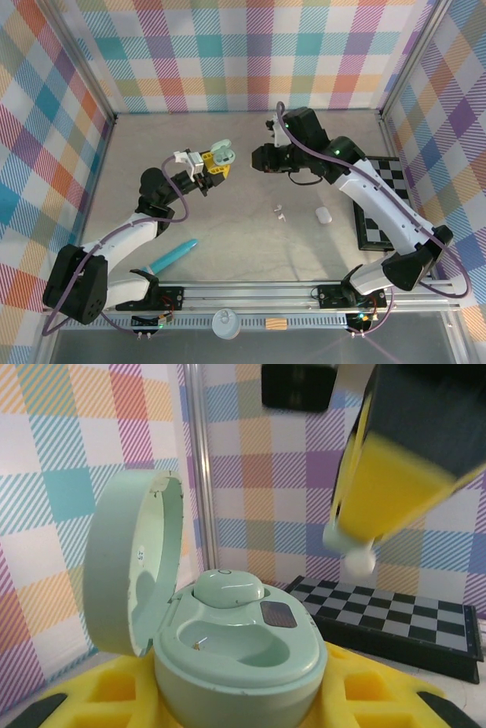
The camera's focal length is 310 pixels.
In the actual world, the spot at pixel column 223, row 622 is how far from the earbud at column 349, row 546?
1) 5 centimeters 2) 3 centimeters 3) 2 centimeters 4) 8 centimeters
4

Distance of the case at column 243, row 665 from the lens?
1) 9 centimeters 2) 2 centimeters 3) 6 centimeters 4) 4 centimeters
3

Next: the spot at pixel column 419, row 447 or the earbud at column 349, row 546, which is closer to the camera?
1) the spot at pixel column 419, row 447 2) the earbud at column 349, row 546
1

